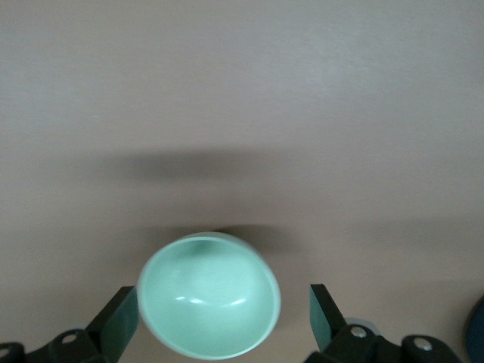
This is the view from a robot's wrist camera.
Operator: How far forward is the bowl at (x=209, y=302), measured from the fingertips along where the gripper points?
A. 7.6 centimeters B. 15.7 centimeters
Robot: B.
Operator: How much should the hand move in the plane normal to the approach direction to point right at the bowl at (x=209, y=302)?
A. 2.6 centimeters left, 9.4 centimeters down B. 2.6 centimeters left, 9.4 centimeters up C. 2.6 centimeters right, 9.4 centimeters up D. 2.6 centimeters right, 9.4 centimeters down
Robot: A.
